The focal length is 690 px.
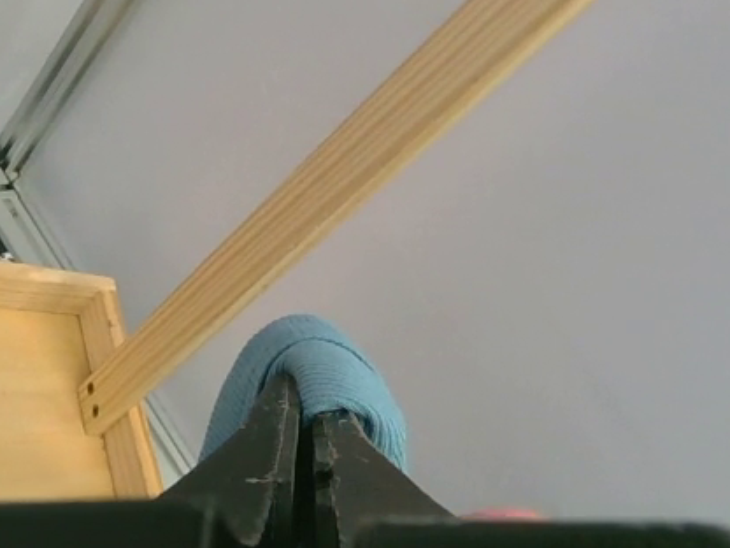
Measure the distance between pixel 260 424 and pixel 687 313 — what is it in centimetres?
43.2

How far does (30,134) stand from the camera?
0.709 meters

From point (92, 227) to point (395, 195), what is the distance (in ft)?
1.147

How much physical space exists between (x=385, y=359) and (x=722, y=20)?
33.8 cm

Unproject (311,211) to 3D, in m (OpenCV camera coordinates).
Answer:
(-0.035, -0.039, 0.436)

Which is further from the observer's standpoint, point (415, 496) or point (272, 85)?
point (272, 85)

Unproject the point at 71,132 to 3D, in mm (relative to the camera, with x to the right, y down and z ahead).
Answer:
(-306, -147, 699)

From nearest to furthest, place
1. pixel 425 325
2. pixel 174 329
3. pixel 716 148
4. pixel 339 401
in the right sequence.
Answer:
pixel 339 401, pixel 716 148, pixel 174 329, pixel 425 325

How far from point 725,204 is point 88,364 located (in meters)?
0.530

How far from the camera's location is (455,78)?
37.9 cm

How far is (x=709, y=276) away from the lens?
1.532 ft

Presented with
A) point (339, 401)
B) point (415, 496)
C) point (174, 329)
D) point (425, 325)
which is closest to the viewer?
point (415, 496)

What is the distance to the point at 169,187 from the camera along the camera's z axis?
657 mm

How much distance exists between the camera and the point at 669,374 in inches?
19.23

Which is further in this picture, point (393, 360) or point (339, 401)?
point (393, 360)

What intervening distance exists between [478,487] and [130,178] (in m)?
0.441

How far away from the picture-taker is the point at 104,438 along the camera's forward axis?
58.0 cm

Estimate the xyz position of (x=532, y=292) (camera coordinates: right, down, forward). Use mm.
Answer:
(124, 14, 521)

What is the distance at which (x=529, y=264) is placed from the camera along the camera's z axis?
519 mm

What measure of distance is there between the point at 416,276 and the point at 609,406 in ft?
0.576

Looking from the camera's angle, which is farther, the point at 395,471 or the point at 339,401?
the point at 339,401

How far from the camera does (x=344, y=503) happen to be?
81 mm

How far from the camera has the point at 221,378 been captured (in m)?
0.673
